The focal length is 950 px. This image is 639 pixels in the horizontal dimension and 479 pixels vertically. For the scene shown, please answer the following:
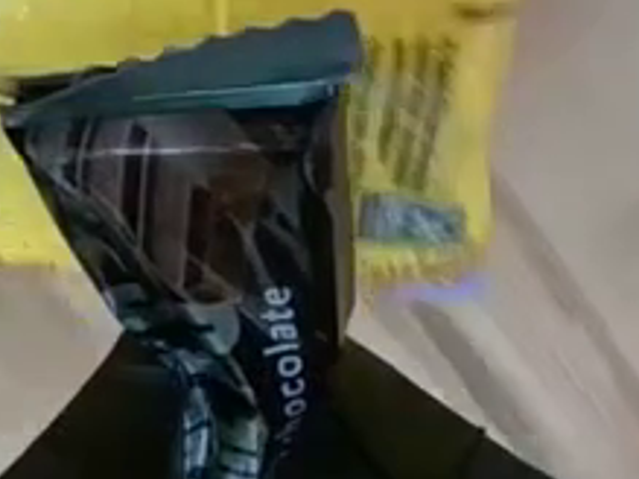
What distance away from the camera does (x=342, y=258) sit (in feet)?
0.299

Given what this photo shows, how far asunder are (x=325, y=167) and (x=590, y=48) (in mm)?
51

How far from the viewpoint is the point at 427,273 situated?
0.410 ft

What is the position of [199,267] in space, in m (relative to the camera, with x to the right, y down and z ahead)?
(-0.011, 0.002, 0.085)

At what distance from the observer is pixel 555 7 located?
0.118m

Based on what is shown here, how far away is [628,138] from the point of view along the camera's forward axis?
0.130 metres

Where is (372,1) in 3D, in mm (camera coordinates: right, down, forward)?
(5, -25, 103)

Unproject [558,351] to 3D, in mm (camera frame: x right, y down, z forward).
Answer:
(35, 17, 150)

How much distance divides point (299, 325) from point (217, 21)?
3.5 cm

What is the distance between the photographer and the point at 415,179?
0.380ft

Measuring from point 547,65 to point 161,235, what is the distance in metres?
0.060

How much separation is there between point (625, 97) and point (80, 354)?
8.3cm

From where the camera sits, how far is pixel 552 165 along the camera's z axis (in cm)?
13.1

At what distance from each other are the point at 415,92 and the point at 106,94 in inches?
1.60

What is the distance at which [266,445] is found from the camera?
0.302 ft

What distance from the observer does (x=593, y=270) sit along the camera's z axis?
142 millimetres

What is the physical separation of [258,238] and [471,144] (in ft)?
0.128

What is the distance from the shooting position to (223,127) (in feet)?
0.268
